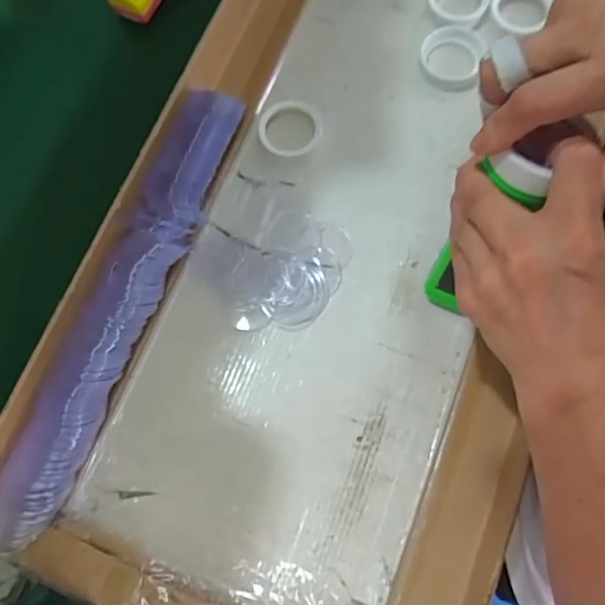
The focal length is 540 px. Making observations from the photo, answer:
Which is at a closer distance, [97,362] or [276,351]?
[97,362]

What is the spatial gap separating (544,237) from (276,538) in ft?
0.868

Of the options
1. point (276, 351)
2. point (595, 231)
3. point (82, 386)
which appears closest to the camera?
point (595, 231)

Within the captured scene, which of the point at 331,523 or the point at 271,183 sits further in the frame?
the point at 271,183

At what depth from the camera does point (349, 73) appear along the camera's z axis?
485 mm

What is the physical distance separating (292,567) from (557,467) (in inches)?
7.59

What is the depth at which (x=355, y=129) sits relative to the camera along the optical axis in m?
0.459

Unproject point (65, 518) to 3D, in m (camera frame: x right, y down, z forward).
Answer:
(-0.167, 0.152, 0.381)

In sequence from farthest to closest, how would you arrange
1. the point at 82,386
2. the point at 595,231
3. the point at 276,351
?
the point at 276,351 → the point at 82,386 → the point at 595,231

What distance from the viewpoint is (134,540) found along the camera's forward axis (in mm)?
378

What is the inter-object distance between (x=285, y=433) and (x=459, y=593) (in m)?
0.155

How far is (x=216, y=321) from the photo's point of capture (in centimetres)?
41.7

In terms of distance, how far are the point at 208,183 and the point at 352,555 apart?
0.965 feet

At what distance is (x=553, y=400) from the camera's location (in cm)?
27.0

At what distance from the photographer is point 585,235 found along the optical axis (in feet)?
0.800

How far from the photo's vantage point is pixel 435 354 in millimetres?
407

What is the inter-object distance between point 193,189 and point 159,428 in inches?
7.15

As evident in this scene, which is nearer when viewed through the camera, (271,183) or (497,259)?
(497,259)

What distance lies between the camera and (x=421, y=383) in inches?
15.81

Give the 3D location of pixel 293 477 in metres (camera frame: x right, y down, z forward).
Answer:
(-0.006, 0.125, 0.389)

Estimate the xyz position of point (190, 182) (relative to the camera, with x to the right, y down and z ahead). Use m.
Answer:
(-0.086, -0.092, 0.414)

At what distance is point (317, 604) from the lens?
0.359 meters

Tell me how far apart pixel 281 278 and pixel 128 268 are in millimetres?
113
